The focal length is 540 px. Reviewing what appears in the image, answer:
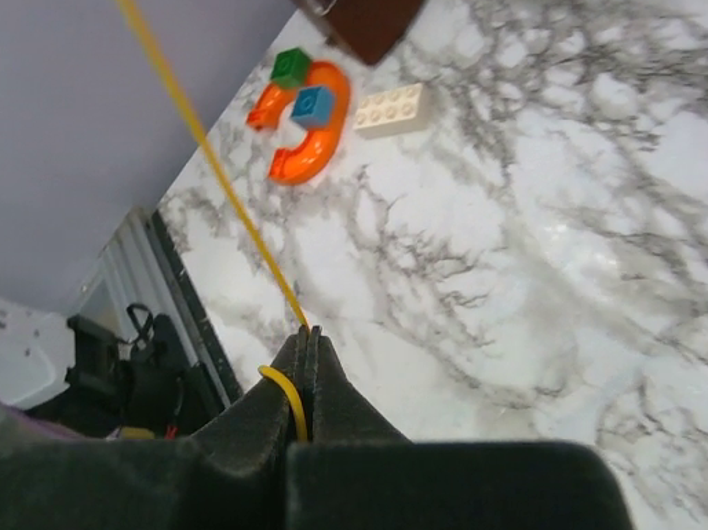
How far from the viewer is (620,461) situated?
11.57 inches

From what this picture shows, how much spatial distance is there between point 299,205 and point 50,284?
1.392 feet

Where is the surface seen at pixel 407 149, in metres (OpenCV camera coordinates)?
(0.043, -0.095, 0.452)

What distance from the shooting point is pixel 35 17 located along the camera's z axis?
52.4cm

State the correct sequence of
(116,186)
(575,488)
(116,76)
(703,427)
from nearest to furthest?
(575,488) < (703,427) < (116,76) < (116,186)

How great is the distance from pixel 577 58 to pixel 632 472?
0.271 metres

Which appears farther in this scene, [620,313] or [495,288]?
[495,288]

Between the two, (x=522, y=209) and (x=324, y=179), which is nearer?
(x=522, y=209)

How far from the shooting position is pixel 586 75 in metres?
0.374

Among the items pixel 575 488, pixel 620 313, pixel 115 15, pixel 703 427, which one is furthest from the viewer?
pixel 115 15

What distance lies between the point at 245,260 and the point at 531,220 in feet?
0.937

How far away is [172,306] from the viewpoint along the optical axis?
0.593 metres

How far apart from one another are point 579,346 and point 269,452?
0.292 meters

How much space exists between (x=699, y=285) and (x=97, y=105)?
1.973 ft

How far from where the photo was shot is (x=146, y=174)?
686 mm

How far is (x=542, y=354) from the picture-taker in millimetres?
336

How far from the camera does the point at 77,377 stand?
1.382ft

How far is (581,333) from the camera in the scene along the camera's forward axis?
0.326 metres

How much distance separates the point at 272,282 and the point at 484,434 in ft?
0.802

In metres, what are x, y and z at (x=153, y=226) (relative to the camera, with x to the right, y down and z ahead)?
(-0.253, -0.049, 0.672)

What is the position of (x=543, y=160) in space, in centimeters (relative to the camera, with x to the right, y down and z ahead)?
(12.9, -7.1, 37.5)

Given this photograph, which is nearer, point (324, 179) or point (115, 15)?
point (324, 179)

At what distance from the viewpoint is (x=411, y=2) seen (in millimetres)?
480
